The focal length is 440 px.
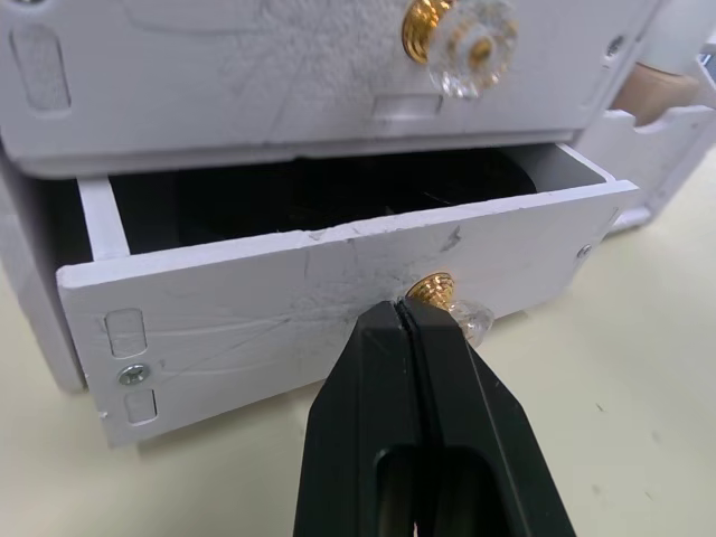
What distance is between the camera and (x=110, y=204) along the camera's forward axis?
0.078 metres

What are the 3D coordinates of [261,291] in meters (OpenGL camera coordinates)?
(-0.017, -0.005, -0.081)

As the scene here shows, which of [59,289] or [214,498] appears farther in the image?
[214,498]

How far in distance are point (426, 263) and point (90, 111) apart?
0.069 metres

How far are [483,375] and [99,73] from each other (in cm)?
7.7

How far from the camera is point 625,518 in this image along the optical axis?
113 millimetres

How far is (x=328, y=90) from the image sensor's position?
87mm

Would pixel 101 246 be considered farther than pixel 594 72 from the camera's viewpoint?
No

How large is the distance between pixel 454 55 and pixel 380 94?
0.017 m

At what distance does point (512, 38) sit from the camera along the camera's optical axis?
0.096 meters

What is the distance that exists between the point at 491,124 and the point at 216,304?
8.2cm

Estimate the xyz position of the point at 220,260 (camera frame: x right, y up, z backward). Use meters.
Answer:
(-0.022, 0.001, -0.073)

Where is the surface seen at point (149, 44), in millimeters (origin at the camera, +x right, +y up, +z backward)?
(-32, 34, -68)

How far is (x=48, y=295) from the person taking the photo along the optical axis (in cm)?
9.1

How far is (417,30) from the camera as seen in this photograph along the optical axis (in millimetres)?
85

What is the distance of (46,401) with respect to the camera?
0.109m

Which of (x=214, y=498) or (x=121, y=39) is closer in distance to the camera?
(x=121, y=39)

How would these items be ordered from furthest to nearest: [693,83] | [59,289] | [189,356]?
[693,83], [189,356], [59,289]

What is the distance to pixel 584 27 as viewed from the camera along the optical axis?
0.105 metres

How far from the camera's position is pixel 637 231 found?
238mm

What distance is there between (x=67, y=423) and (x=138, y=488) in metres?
0.025

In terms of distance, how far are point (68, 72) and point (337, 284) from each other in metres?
0.056

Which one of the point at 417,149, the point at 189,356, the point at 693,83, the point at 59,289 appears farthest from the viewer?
the point at 693,83
